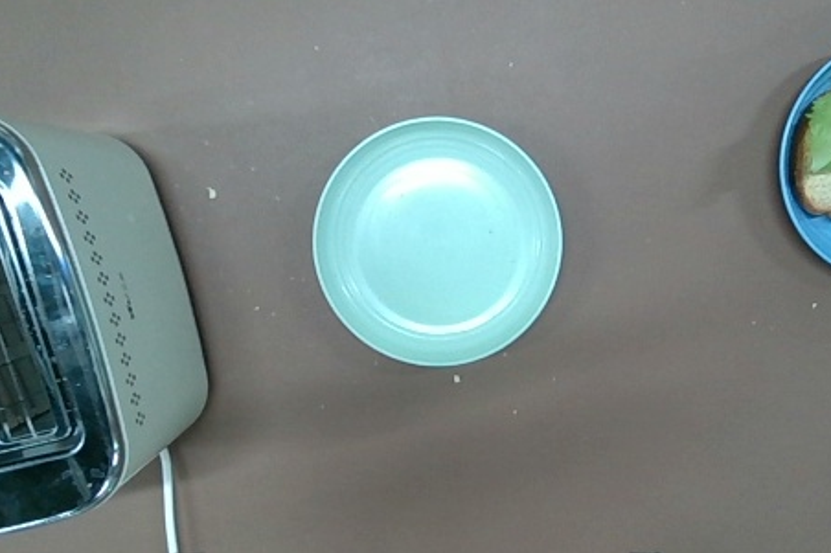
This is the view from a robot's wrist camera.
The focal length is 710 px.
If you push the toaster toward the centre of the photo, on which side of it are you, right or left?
left
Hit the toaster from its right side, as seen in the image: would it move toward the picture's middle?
no
